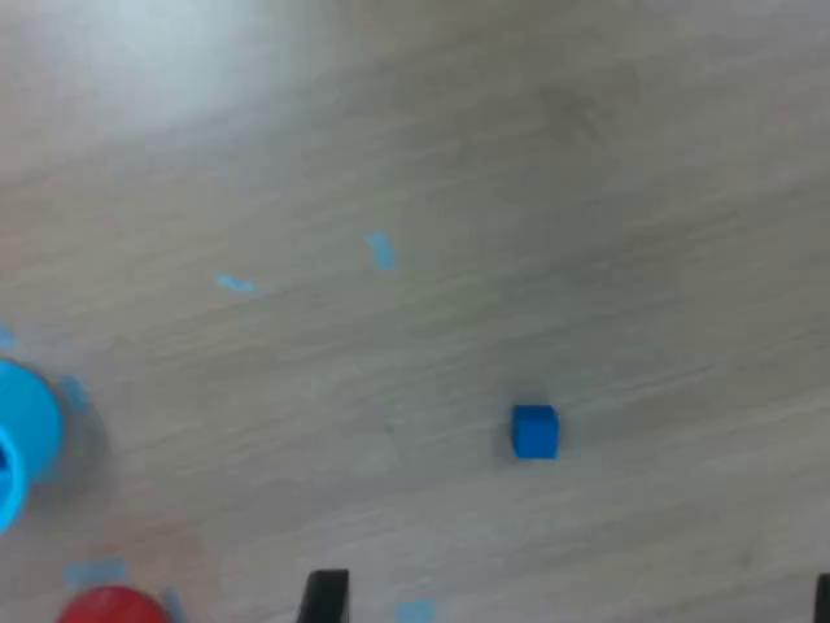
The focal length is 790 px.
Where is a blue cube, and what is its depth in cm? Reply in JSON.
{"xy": [534, 422], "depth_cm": 49.0}
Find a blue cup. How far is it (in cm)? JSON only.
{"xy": [30, 412], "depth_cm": 46.9}
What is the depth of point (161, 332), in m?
0.496
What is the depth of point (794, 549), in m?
0.544
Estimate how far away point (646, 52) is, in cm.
44.7
